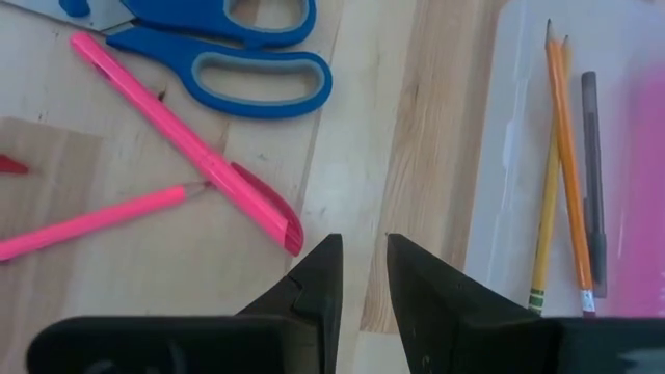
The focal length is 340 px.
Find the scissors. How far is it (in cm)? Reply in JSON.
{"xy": [141, 25], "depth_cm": 15.4}
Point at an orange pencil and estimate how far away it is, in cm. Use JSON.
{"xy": [555, 57], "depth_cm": 22.1}
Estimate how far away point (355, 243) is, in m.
0.183
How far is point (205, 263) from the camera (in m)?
0.160
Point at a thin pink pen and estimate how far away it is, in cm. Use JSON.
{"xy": [171, 196], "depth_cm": 15.5}
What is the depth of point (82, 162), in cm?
14.8
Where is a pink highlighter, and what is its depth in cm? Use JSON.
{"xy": [253, 195], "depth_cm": 15.9}
